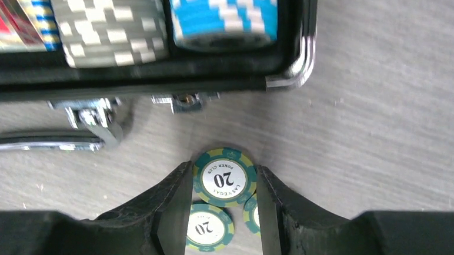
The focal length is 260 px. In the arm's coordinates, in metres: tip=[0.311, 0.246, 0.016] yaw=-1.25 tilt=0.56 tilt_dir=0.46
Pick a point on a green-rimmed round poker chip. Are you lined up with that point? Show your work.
Green-rimmed round poker chip: at (224, 175)
Spot straight below the gripper: (224, 169)
Offset right in the picture ≈ 0.000 m
Offset up in the picture ≈ -0.004 m
Picture right, in the arm's axes = (cos(yaw), sin(yaw)) = (cos(-1.25), sin(-1.25)) = (0.315, -0.949)
Picture up, in the arm's axes = (-sin(yaw), cos(yaw)) = (0.949, 0.315)
Move = offset right · picture right + offset up · picture up = 0.000 · (0.315, -0.949) + (-0.004) · (0.949, 0.315) = (-0.004, -0.001) m
New position = tip + move = (0.311, 0.246) + (-0.004, -0.001) = (0.307, 0.245) m
Distance to move = √((-0.004)² + (-0.001)²) = 0.004 m
Lined up (within 0.02 m)? 0.004 < 0.02, so yes
